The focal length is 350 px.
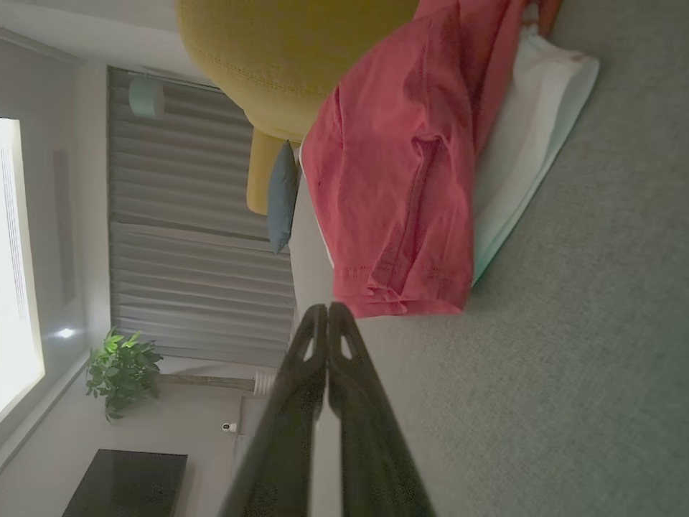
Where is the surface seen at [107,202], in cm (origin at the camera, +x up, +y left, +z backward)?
(56.2, 237.7, -344.7)

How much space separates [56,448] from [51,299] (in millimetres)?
1333

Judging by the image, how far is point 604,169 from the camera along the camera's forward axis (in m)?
0.14

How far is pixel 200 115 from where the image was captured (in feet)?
11.36

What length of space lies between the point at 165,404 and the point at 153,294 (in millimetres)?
1230

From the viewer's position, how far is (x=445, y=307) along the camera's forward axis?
0.19 m

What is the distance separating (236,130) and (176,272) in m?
1.65

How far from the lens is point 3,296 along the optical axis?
7.568ft

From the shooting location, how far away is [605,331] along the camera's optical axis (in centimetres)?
12.9

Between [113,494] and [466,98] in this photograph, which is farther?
[113,494]

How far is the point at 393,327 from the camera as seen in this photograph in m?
0.28

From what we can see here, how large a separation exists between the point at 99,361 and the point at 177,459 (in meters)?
1.26

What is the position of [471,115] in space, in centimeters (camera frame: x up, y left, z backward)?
(7.2, -6.4, -18.9)

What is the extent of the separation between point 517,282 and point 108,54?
3.39m

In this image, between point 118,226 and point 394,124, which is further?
point 118,226

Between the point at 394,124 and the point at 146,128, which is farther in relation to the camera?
the point at 146,128

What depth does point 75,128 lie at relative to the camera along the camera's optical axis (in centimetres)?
319.3

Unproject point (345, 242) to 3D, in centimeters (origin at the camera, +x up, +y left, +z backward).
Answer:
(1.0, -0.1, -22.5)

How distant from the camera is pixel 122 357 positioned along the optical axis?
321.7cm

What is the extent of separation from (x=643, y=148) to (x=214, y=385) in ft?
13.23

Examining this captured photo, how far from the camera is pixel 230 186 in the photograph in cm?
369.7

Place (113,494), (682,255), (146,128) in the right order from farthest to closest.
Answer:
(146,128) → (113,494) → (682,255)

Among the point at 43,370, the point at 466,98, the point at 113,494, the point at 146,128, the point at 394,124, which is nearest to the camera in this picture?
the point at 466,98
